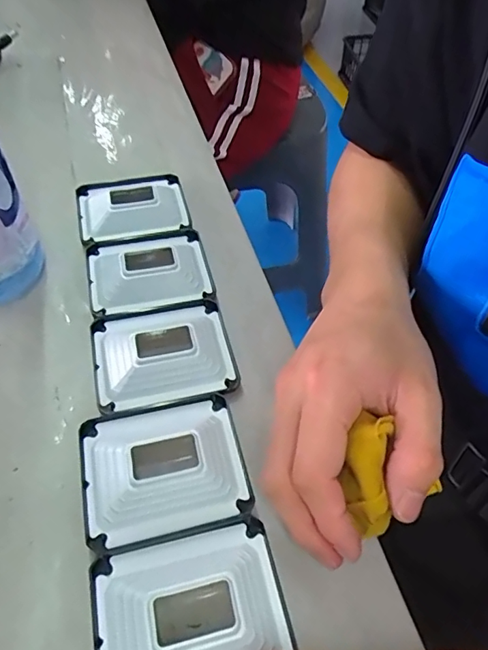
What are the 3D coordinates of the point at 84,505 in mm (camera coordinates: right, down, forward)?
(-78, 88, 241)

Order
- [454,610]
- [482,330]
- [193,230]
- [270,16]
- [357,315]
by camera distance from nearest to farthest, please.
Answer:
1. [357,315]
2. [482,330]
3. [454,610]
4. [193,230]
5. [270,16]

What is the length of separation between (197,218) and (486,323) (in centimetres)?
21.3

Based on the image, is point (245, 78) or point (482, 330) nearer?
point (482, 330)

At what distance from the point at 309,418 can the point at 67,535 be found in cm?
12.8

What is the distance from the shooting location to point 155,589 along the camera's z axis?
215 millimetres

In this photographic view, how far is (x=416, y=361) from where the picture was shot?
226 mm

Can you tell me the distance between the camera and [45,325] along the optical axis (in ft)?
1.01

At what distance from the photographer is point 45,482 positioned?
0.25 meters

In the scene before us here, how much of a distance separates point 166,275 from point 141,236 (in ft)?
0.17

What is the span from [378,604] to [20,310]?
264 mm

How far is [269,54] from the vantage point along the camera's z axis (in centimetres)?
72.9

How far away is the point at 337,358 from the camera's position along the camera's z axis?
218mm

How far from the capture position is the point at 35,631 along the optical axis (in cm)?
21.1

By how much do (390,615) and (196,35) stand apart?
2.358 feet

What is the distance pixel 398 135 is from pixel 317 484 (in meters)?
0.24

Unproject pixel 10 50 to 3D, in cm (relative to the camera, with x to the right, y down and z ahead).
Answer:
(-24.6, -29.0, 52.4)

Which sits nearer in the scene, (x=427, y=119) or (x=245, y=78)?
(x=427, y=119)

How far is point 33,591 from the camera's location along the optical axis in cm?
22.2

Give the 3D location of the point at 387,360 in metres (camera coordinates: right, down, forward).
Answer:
(0.063, 0.016, 0.217)

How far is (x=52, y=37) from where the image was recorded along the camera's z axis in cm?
60.6

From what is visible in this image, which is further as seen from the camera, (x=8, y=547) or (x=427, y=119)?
(x=427, y=119)

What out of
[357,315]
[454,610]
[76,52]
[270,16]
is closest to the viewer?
[357,315]
